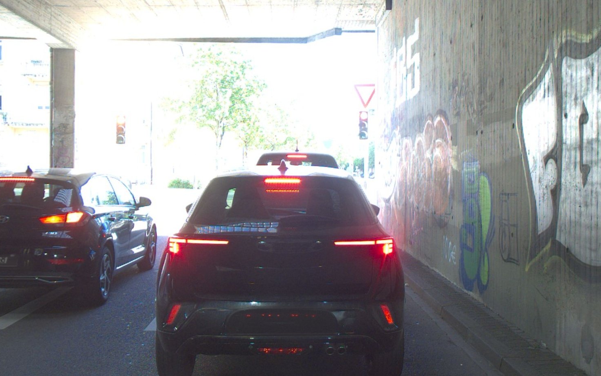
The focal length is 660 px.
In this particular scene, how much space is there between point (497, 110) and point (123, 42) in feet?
42.2

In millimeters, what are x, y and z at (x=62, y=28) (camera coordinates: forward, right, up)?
(14387, -5199, 3326)

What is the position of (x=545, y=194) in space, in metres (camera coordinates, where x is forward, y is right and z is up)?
(5.65, 2.12, -0.05)

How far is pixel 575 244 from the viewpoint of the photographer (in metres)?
5.03

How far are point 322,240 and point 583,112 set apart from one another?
7.46 feet

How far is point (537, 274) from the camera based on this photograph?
18.9 feet

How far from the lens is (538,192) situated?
5.81 m

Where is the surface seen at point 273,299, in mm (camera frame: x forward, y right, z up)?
(4191, -173, -672)

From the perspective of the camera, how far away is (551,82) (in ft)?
17.9

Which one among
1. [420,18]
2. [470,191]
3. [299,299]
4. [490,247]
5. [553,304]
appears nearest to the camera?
[299,299]

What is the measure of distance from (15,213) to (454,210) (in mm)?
5282

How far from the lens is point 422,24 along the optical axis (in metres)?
10.6

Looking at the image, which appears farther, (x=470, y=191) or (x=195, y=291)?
(x=470, y=191)

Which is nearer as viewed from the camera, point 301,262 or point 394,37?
point 301,262

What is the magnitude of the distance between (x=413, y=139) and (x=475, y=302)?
177 inches

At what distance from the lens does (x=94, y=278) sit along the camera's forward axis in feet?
22.9

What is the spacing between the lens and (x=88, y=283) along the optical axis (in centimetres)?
681

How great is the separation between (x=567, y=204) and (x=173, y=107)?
52.2 meters

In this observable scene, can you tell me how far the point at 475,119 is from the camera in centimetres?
760

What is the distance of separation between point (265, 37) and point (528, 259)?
41.5ft

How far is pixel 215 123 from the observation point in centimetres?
5972

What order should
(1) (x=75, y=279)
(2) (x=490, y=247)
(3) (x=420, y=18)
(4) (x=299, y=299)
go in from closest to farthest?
1. (4) (x=299, y=299)
2. (1) (x=75, y=279)
3. (2) (x=490, y=247)
4. (3) (x=420, y=18)

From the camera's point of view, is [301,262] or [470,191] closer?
[301,262]
